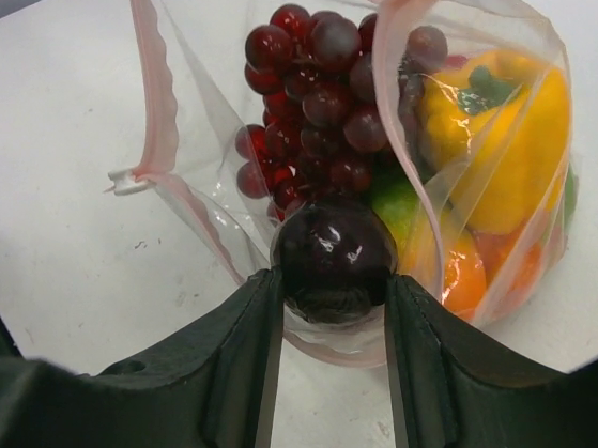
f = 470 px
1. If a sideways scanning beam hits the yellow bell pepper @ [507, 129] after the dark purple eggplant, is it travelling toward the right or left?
Right
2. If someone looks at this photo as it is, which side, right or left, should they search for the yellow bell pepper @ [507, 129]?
Right
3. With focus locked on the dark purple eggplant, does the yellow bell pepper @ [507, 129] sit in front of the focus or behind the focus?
Behind the focus
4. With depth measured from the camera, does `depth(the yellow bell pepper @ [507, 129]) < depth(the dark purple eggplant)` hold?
No
